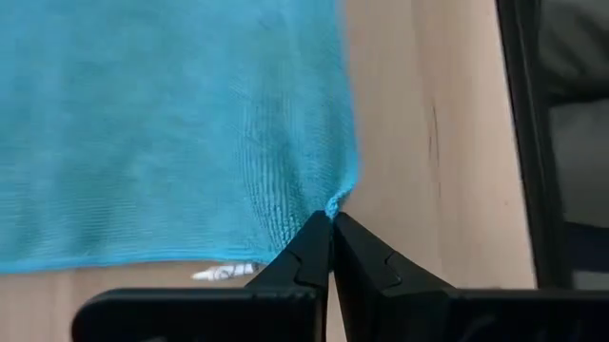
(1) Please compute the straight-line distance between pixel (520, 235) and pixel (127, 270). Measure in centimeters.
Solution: 20.4
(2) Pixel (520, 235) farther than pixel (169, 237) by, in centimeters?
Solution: 2.6
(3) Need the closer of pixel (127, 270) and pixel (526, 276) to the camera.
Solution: pixel (127, 270)
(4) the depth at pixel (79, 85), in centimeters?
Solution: 14.8
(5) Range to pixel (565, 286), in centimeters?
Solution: 16.8
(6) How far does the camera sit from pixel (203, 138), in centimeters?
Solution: 14.8
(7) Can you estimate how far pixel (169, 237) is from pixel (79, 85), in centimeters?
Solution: 8.6
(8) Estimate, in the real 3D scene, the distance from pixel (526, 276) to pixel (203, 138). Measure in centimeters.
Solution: 18.7
